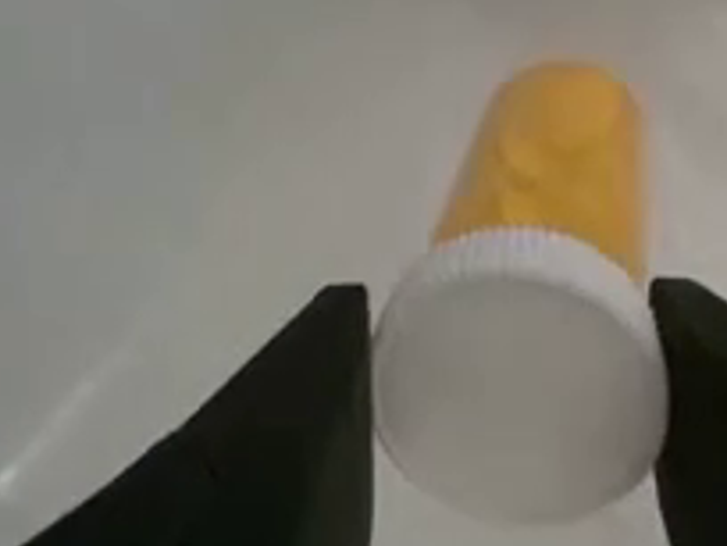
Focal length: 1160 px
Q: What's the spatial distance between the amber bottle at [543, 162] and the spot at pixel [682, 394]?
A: The distance separating the amber bottle at [543, 162] and the spot at pixel [682, 394] is roughly 39 millimetres.
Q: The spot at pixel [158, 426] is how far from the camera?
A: The spot at pixel [158, 426] has a depth from the camera of 236 millimetres.
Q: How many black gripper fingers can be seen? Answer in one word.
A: Two
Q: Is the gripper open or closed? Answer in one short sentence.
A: The gripper is partly open, with the white cap between its fingers.
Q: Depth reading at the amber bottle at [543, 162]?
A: The depth at the amber bottle at [543, 162] is 125 millimetres.
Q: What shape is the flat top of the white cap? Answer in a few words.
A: Round, like a circle
